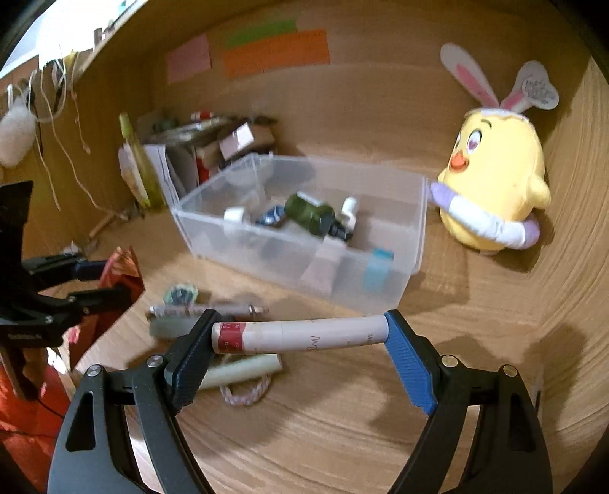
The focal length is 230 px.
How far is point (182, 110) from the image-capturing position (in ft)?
1.408

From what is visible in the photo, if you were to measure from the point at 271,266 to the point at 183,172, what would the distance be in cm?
27.2

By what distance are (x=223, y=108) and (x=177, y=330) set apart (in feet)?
1.389

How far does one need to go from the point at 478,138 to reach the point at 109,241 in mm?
622

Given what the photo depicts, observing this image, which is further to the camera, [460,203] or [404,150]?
[404,150]

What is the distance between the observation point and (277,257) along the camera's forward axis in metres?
0.210

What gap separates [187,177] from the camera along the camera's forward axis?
0.372 metres

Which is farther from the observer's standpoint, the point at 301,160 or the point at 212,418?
the point at 301,160

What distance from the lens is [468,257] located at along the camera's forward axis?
237mm

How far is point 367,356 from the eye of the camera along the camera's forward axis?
0.576 feet

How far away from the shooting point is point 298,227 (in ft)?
1.018

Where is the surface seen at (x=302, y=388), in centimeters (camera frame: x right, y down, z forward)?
(0.2, 10.6, 16.2)

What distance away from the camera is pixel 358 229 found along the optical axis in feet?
0.976

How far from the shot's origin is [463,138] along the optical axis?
201 mm

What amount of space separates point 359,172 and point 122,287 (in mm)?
280

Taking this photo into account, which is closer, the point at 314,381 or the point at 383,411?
the point at 383,411

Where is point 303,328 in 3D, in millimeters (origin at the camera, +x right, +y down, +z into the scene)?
(2, 34, 103)
